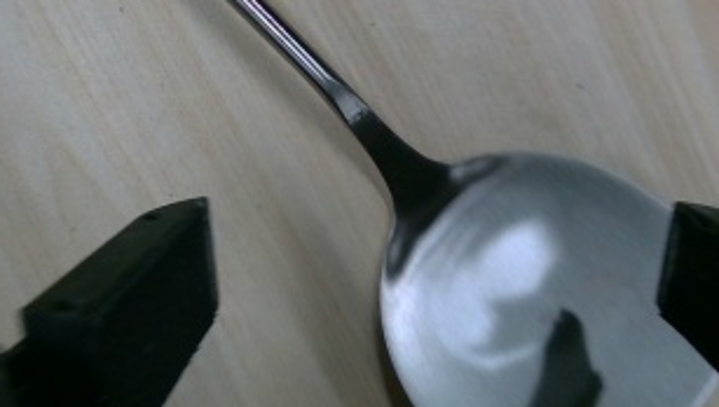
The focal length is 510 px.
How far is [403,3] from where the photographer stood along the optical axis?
0.14 m

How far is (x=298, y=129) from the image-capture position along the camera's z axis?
0.14 m

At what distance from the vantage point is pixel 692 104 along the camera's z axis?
0.471 ft

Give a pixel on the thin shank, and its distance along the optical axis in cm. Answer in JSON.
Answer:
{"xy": [270, 24], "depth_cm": 13.5}

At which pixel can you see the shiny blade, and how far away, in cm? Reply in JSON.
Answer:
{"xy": [532, 319], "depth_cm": 14.1}

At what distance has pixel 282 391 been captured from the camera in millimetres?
140

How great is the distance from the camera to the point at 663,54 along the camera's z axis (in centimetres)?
14.2

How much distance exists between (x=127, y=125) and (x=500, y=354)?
0.12 metres

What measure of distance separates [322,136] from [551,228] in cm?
6.8

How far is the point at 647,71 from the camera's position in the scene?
0.467 ft

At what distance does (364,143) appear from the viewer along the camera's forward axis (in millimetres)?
137

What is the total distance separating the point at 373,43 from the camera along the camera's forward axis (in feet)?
0.45

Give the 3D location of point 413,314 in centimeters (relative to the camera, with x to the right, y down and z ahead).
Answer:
(1.5, 3.0, 13.9)

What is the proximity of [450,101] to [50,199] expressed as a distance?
0.11 meters

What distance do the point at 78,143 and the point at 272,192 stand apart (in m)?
0.05

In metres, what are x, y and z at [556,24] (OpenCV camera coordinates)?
(0.056, -0.051, 0.140)
